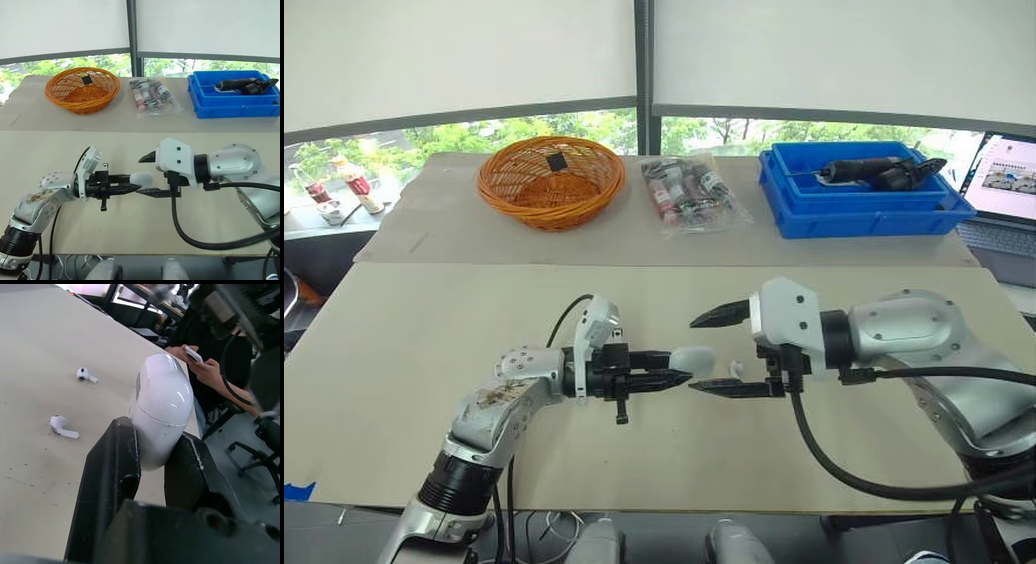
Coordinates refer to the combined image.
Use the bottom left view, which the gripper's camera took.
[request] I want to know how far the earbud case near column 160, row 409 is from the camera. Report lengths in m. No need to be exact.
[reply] 0.08 metres
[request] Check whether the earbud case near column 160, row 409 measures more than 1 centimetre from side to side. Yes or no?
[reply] yes
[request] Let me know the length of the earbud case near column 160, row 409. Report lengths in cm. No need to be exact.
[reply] 4 centimetres
